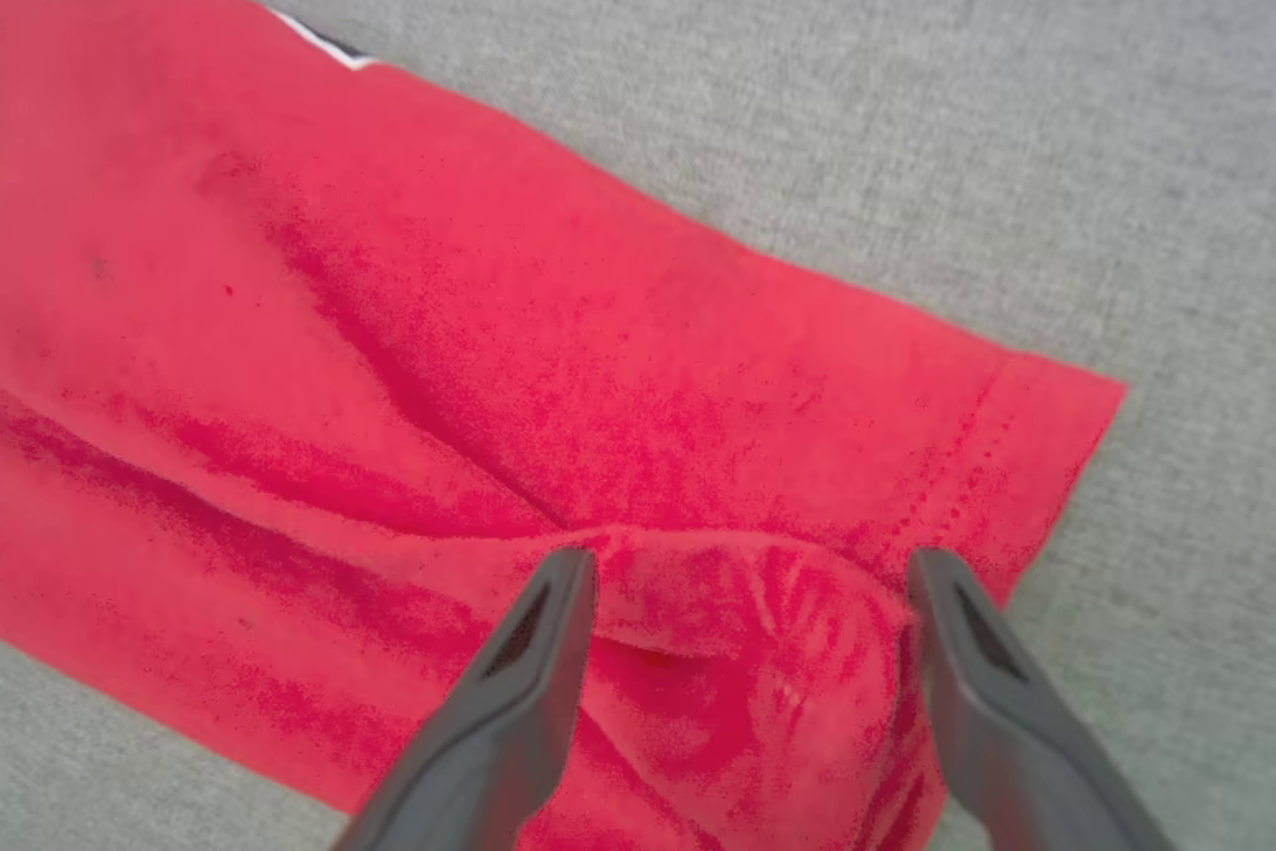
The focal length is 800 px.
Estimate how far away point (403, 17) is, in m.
0.165
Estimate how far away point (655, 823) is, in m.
0.140
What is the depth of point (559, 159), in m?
0.148
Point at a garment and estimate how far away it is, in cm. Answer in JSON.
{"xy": [200, 340], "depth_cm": 15.0}
